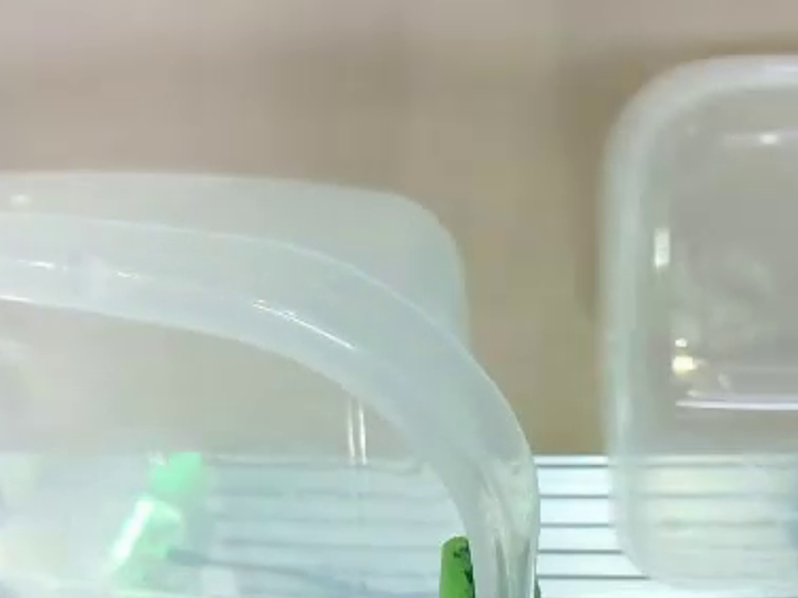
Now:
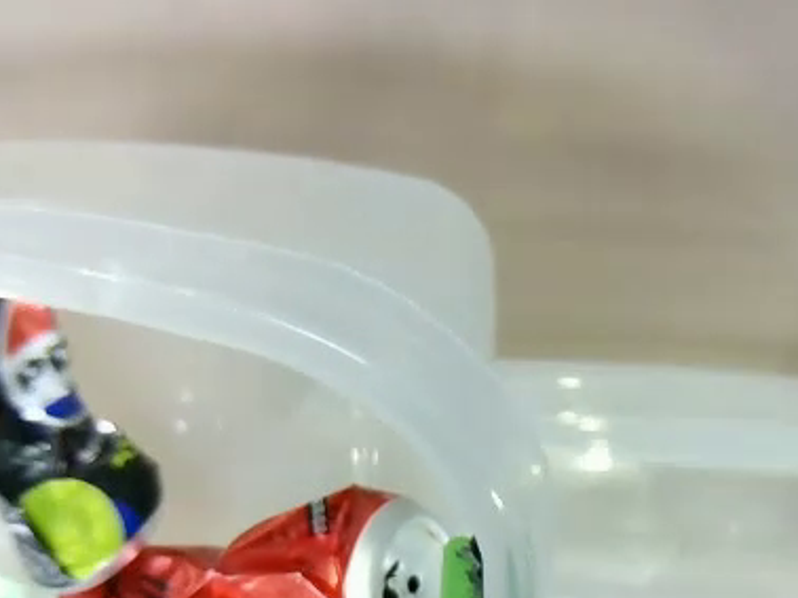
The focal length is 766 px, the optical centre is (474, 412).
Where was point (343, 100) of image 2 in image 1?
out of view
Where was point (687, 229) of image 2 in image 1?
out of view
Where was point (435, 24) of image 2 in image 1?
out of view
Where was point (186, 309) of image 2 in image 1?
moved
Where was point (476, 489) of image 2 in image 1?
moved
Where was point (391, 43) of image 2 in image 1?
out of view
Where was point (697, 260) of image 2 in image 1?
out of view
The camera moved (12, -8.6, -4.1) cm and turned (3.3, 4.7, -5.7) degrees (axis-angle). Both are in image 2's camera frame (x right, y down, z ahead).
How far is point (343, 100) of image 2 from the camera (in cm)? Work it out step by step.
Match in image 1: out of view, so can't triangulate
Estimated depth ≈ 28.3 cm
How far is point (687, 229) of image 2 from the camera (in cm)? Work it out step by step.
Match in image 1: out of view, so can't triangulate
Estimated depth ≈ 29.7 cm
